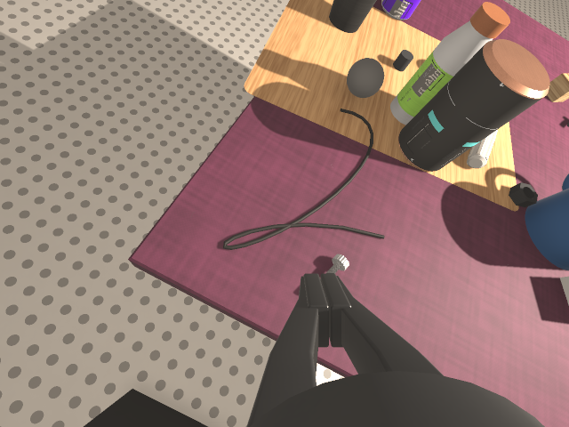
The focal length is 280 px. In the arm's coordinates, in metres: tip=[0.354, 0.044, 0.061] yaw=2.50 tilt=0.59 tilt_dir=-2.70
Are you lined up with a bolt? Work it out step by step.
Bolt: pixel (339, 263)
Where the gripper would land: (278, 305)
Offset right in the picture ≈ 0.052 m
Offset up in the picture ≈ 0.034 m
Picture right, in the arm's axes = (cos(yaw), sin(yaw)) = (cos(2.50), sin(2.50)) = (-0.801, 0.598)
Picture up, in the arm's axes = (-sin(yaw), cos(yaw)) = (-0.598, -0.801)
Move = offset right * picture right + offset up * picture up = 0.052 * (-0.801, 0.598) + 0.034 * (-0.598, -0.801) = (-0.062, 0.004) m
Target = tip + move = (0.354, 0.044) + (-0.062, 0.004) = (0.292, 0.048) m
Distance to move = sqrt((-0.062)^2 + 0.004^2) = 0.062 m
Lined up (within 0.02 m)? 0.062 >= 0.02, so no
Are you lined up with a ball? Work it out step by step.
Ball: pixel (365, 77)
Where the gripper would land: (278, 305)
Offset right in the picture ≈ 0.093 m
Offset up in the picture ≈ 0.241 m
Picture right, in the arm's axes = (cos(yaw), sin(yaw)) = (cos(2.50), sin(2.50)) = (-0.801, 0.598)
Picture up, in the arm's axes = (-sin(yaw), cos(yaw)) = (-0.598, -0.801)
Move = offset right * picture right + offset up * picture up = 0.093 * (-0.801, 0.598) + 0.241 * (-0.598, -0.801) = (-0.219, -0.137) m
Target = tip + move = (0.354, 0.044) + (-0.219, -0.137) = (0.135, -0.093) m
Distance to move = sqrt((-0.219)^2 + (-0.137)^2) = 0.258 m
Lined up (within 0.02 m)? 0.258 >= 0.02, so no
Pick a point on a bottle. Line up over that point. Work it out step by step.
Bottle: pixel (448, 60)
Where the gripper would land: (278, 305)
Offset right in the picture ≈ 0.153 m
Offset up in the picture ≈ 0.226 m
Picture right, in the arm's axes = (cos(yaw), sin(yaw)) = (cos(2.50), sin(2.50)) = (-0.801, 0.598)
Picture up, in the arm's axes = (-sin(yaw), cos(yaw)) = (-0.598, -0.801)
Move = offset right * picture right + offset up * picture up = 0.153 * (-0.801, 0.598) + 0.226 * (-0.598, -0.801) = (-0.258, -0.090) m
Target = tip + move = (0.354, 0.044) + (-0.258, -0.090) = (0.096, -0.046) m
Distance to move = sqrt((-0.258)^2 + (-0.090)^2) = 0.273 m
Already lined up (within 0.02 m)? 0.273 >= 0.02, so no
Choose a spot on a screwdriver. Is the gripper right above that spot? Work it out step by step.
Screwdriver: pixel (481, 152)
Where the gripper would land: (278, 305)
Offset right in the picture ≈ 0.249 m
Offset up in the picture ≈ 0.177 m
Picture right, in the arm's axes = (cos(yaw), sin(yaw)) = (cos(2.50), sin(2.50)) = (-0.801, 0.598)
Picture up, in the arm's axes = (-sin(yaw), cos(yaw)) = (-0.598, -0.801)
Move = offset right * picture right + offset up * picture up = 0.249 * (-0.801, 0.598) + 0.177 * (-0.598, -0.801) = (-0.305, 0.007) m
Target = tip + move = (0.354, 0.044) + (-0.305, 0.007) = (0.049, 0.051) m
Distance to move = sqrt((-0.305)^2 + 0.007^2) = 0.305 m
Lined up (within 0.02 m)? 0.305 >= 0.02, so no
